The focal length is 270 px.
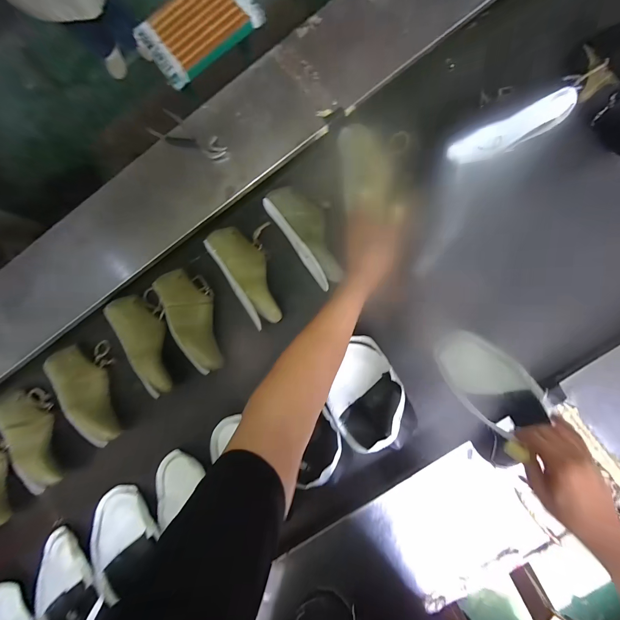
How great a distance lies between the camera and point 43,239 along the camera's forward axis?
26.61 inches

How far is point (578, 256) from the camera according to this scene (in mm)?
535

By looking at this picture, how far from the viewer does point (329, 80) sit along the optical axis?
22.92 inches

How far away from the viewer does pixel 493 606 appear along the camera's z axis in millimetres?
1110

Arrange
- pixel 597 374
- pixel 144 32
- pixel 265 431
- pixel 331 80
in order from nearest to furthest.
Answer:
1. pixel 265 431
2. pixel 597 374
3. pixel 331 80
4. pixel 144 32

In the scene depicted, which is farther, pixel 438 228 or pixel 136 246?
pixel 136 246

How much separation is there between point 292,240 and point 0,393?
0.865 meters

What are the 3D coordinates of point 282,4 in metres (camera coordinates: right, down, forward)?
(-0.143, -1.595, 1.423)

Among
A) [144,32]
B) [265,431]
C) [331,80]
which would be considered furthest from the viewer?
[144,32]

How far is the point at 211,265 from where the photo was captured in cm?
64.2

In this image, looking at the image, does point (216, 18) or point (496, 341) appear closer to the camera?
point (496, 341)

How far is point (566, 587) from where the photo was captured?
43.18 inches

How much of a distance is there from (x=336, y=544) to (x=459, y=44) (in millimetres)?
1054

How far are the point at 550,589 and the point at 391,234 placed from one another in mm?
1632

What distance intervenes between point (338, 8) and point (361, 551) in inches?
43.55

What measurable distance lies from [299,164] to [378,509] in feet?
2.419

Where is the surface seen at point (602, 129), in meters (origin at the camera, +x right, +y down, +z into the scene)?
(0.570, -0.353, 0.531)

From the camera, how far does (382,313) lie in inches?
25.49

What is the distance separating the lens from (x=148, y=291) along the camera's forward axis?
0.666 metres

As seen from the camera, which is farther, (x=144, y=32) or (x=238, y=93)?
(x=144, y=32)

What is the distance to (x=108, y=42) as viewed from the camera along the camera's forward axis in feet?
4.453

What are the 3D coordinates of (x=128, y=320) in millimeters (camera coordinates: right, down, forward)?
(-415, 25, 625)

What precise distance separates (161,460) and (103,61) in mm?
1909
